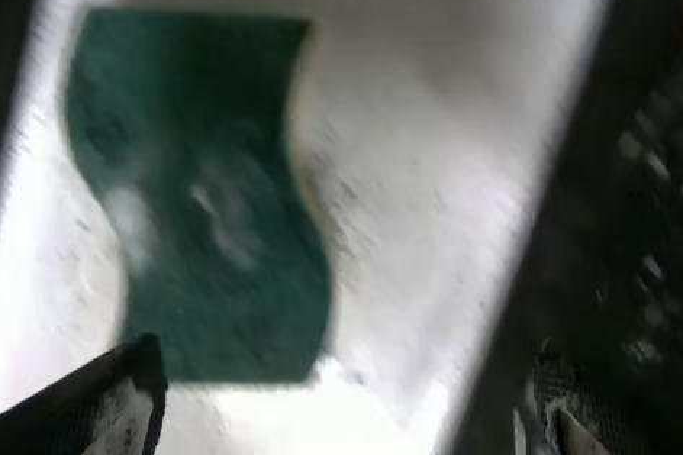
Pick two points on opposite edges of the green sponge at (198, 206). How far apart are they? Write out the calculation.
Physical size ≈ 11.1 cm
Opposite edges: (178, 12), (216, 381)
Size in the image = √((216 − 178)² + (381 − 12)²) = 371 px
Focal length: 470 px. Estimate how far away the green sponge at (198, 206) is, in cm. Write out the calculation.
Distance = focal length × physical size ÷ size in the image = 470 × 11.1 ÷ 371 = 14.1 cm
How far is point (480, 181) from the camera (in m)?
0.167
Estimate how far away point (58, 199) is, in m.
0.159
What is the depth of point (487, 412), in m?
0.181
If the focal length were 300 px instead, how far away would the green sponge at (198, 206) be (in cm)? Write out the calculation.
Distance = focal length × physical size ÷ size in the image = 300 × 11.1 ÷ 371 = 9.0 cm
